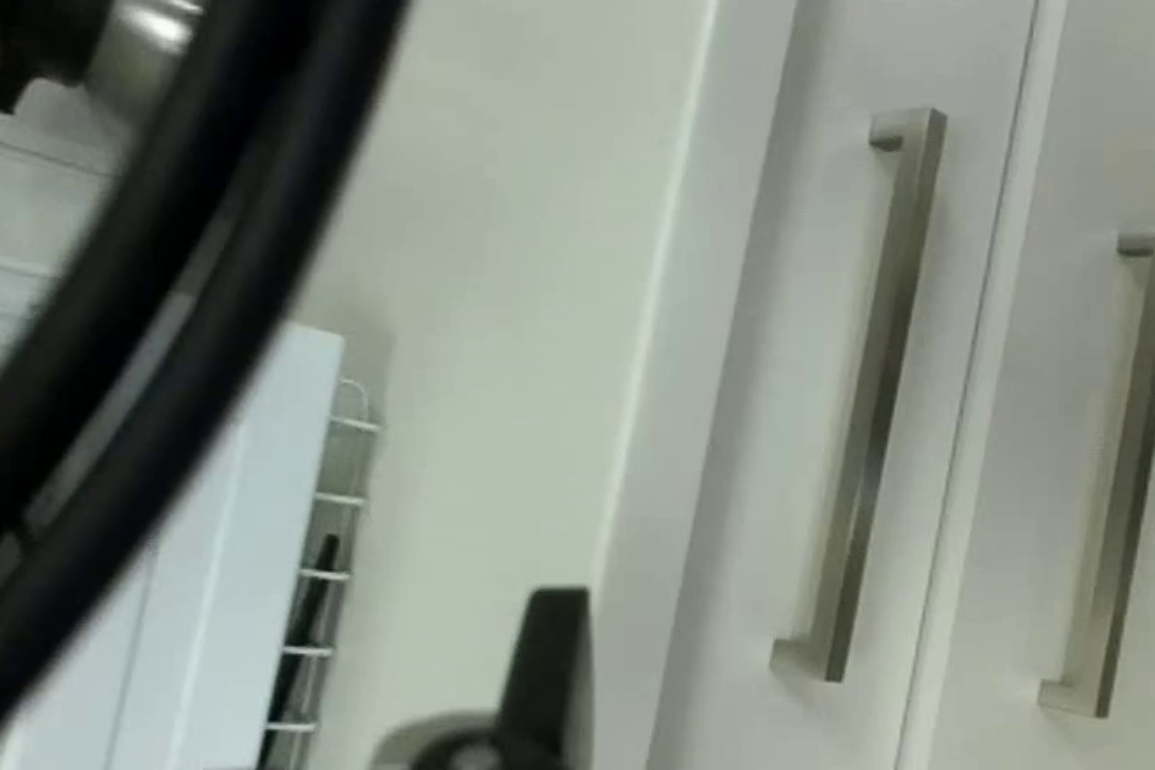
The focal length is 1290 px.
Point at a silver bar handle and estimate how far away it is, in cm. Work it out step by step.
Position in the image: (912, 129)
Endpoints: (810, 672), (912, 109)
Span in pixels = √((912 - 810)² + (672 - 109)²) = 572 px
Physical span ≈ 23.9 cm
Distance from the camera = focal length · physical span / span in pixels = 1290 · 23.9 / 572 = 53.9 cm
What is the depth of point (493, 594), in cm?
50.8
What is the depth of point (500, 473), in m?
0.522
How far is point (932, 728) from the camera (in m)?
0.586
